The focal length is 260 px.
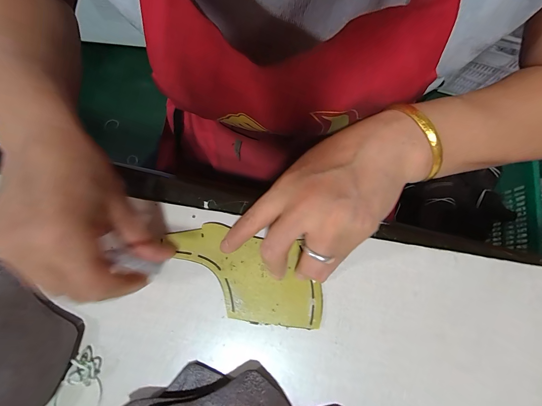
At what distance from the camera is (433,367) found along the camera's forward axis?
218 millimetres

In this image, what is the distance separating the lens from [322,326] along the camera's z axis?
22.2cm

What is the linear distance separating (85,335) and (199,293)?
97mm

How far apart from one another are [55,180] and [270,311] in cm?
17.9

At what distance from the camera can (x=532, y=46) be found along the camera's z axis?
0.206 m

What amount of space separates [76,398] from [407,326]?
275mm

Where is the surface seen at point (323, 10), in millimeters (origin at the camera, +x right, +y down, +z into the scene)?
(32, -118, 161)

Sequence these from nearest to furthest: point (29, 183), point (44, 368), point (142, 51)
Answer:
point (29, 183) → point (44, 368) → point (142, 51)

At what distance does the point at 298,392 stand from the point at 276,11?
275 millimetres

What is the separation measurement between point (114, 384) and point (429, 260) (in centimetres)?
28.5

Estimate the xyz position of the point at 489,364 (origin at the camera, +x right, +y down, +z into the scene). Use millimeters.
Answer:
(182, 135, 219)

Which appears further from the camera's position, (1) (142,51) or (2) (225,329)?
(1) (142,51)

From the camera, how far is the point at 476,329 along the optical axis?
22.5cm

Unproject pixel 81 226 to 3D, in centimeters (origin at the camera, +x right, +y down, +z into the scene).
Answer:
(-11.3, 1.4, 15.7)

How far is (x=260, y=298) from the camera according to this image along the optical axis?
0.224 metres

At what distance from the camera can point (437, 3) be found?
0.141 metres

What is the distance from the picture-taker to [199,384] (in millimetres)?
211

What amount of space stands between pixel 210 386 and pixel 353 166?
0.199 m

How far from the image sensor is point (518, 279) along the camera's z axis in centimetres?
23.2

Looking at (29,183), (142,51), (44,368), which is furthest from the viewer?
(142,51)

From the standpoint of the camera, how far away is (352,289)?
23.1 centimetres

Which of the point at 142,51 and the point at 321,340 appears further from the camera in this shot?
the point at 142,51

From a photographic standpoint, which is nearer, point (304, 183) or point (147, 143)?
point (304, 183)
